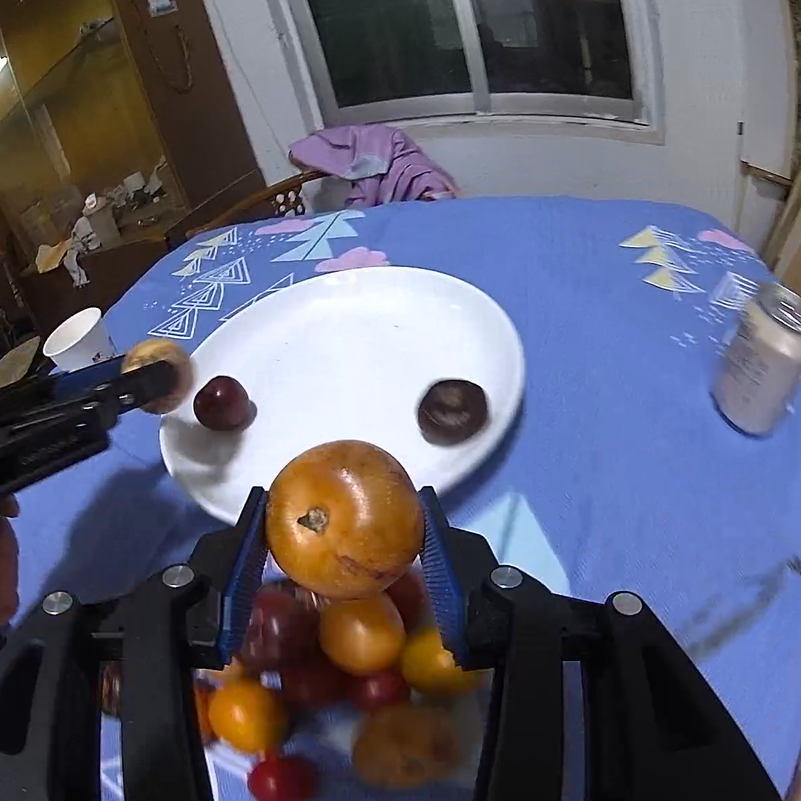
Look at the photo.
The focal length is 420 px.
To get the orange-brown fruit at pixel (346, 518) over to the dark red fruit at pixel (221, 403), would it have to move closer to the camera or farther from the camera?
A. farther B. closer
A
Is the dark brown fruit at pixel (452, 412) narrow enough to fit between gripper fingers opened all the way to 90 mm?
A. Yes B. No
A
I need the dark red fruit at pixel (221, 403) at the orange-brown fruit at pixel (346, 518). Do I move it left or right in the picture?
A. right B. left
A
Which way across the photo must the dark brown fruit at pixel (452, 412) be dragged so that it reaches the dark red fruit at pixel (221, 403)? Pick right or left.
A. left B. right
A
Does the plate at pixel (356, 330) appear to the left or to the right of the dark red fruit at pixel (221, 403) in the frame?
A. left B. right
B
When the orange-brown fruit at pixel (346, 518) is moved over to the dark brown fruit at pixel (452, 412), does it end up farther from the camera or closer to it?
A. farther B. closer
A
